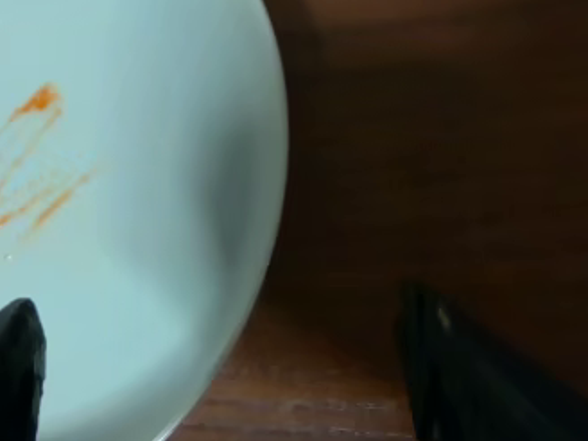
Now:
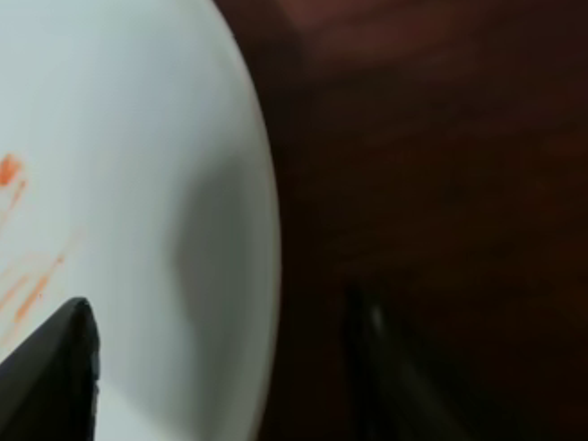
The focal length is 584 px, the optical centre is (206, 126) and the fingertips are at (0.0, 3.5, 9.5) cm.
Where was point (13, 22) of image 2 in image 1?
out of view
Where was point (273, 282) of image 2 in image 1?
[273, 222]
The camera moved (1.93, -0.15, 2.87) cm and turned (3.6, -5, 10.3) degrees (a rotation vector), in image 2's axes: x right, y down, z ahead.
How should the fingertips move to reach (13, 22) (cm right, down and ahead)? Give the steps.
Match in image 1: out of view, so can't triangulate
Depth by eye ≈ 16.7 cm
Right of the camera = (x − centre x) × depth ÷ focal length = (13 − 206) × 16.7 ÷ 584 = -5.5 cm
Down from the camera = (y − centre y) × depth ÷ focal length = (22 − 126) × 16.7 ÷ 584 = -3.0 cm
Offset = (right, down, depth) − fingertips = (-5.5, -3.0, 16.7) − (0.0, 3.5, 9.5) = (-5.5, -6.5, 7.2) cm
Between the fingers? no
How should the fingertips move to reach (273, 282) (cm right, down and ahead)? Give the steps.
Match in image 1: (273, 222)
Lens distortion: small
Corrected for the turn = (273, 222) rotated by (-3.6, 5, -10.3) degrees = (346, 243)
Shift in x = 346 − 273 = 73 px
Pixels from centre = 346 − 206 = 140 px
Depth = (focal length × move right − pixels from centre × move ahead) ÷ shift = (584 × 1.93 − 140 × 2.87) ÷ 73 = (1127.12 − 401.8) ÷ 73 = 725.32 ÷ 73 = 9.9 cm
Right of the camera = (x − centre x) × depth ÷ focal length = (273 − 206) × 9.9 ÷ 584 = 1.1 cm
Down from the camera = (y − centre y) × depth ÷ focal length = (282 − 126) × 9.9 ÷ 584 = 2.6 cm
Offset = (right, down, depth) − fingertips = (1.1, 2.6, 9.9) − (0.0, 3.5, 9.5) = (1.1, -0.9, 0.4) cm
Between the fingers? maybe
